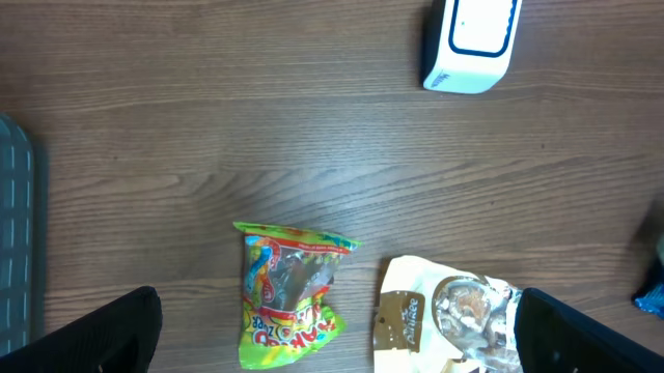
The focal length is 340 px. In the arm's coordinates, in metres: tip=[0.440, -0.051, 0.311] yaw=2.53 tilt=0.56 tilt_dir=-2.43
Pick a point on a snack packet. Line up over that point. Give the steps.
Snack packet: at (294, 257)
Going straight down, the gripper lands at: (294, 237)
Offset right in the picture ≈ -0.001 m
Offset up in the picture ≈ -0.021 m
Picture right, in the arm's axes = (cos(yaw), sin(yaw)) = (cos(2.53), sin(2.53)) = (-0.819, 0.574)
Picture up, in the arm's axes = (-sin(yaw), cos(yaw)) = (-0.574, -0.819)
Move = offset right × picture right + offset up × picture up = -0.001 × (-0.819, 0.574) + (-0.021) × (-0.574, -0.819) = (0.013, 0.017) m
Target = tip + move = (0.440, -0.051) + (0.013, 0.017) = (0.453, -0.034) m
Distance to move = √(0.013² + 0.017²) = 0.021 m
Lined up before moving (within 0.02 m)? 0.021 ≥ 0.02, so no
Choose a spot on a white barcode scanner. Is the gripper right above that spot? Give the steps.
White barcode scanner: at (471, 25)
Going straight down, the gripper lands at: (294, 237)
Offset right in the picture ≈ 0.191 m
Offset up in the picture ≈ 0.239 m
Picture right, in the arm's axes = (cos(yaw), sin(yaw)) = (cos(2.53), sin(2.53)) = (-0.819, 0.574)
Picture up, in the arm's axes = (-sin(yaw), cos(yaw)) = (-0.574, -0.819)
Move = offset right × picture right + offset up × picture up = 0.191 × (-0.819, 0.574) + 0.239 × (-0.574, -0.819) = (-0.294, -0.086) m
Target = tip + move = (0.440, -0.051) + (-0.294, -0.086) = (0.146, -0.137) m
Distance to move = √((-0.294)² + (-0.086)²) = 0.306 m
Lined up (within 0.02 m)? 0.306 ≥ 0.02, so no
